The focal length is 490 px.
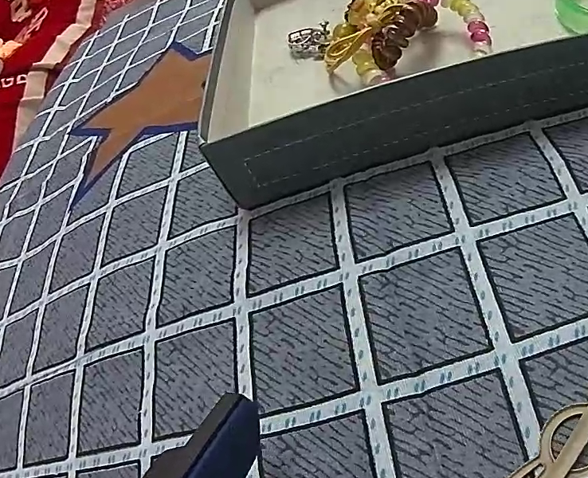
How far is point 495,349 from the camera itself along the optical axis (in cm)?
12.2

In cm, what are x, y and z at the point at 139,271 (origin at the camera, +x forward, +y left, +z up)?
(20.2, 6.7, -1.3)

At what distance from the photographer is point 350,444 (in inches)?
4.85

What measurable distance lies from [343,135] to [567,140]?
82mm

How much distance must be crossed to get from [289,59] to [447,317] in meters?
0.180

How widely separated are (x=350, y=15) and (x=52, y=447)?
0.233 meters

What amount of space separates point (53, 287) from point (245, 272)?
0.117 meters

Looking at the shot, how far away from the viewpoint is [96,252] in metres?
0.224

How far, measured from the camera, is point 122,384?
0.170 metres

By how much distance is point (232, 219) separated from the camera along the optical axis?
0.646 ft

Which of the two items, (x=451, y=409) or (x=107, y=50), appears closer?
(x=451, y=409)

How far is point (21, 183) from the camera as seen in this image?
0.321 meters

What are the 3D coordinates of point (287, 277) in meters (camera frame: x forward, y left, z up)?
(0.165, 0.002, -0.013)

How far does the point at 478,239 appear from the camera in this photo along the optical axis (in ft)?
0.477

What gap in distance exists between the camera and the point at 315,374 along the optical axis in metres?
0.141

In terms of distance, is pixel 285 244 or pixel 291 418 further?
pixel 285 244

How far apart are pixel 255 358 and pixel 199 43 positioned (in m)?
0.257

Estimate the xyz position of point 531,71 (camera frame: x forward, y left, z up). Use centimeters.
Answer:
(15.0, -7.9, 6.0)

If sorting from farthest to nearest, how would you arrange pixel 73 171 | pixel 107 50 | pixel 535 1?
pixel 107 50
pixel 73 171
pixel 535 1

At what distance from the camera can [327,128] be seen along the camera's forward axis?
0.167 meters

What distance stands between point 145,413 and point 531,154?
0.162 meters

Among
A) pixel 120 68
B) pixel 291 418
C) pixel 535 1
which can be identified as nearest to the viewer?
pixel 291 418

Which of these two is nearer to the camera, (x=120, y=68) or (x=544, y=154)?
(x=544, y=154)
